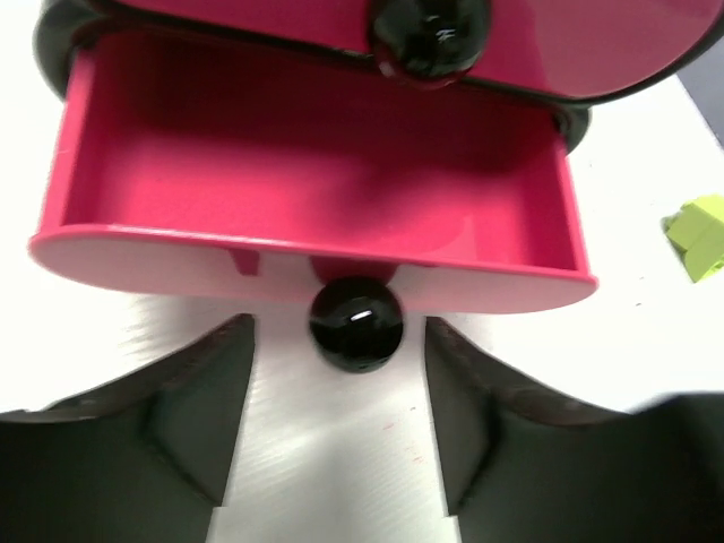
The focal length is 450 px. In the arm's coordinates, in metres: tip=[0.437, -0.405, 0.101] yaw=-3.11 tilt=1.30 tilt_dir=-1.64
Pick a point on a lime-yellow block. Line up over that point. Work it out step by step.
Lime-yellow block: at (695, 231)
Going straight down, the gripper lands at: (337, 325)
Error right in the image ≈ 0.283 m
Error up in the image ≈ 0.110 m
Image right, in the arm's axes = (cos(yaw), sin(yaw)) = (cos(-3.11), sin(-3.11)) = (-1.000, -0.032)
Image up, in the arm's axes = (-sin(yaw), cos(yaw)) = (0.032, -1.000)
Move = error right × image right + error up × image up = 0.283 × (-1.000, -0.032) + 0.110 × (0.032, -1.000) = (-0.279, -0.119) m
Target = tip + move = (0.437, -0.405) + (-0.279, -0.119) = (0.158, -0.524) m
Distance to move = √((-0.279)² + (-0.119)²) = 0.303 m
Lined up to begin with (within 0.02 m)? 0.303 ≥ 0.02, so no
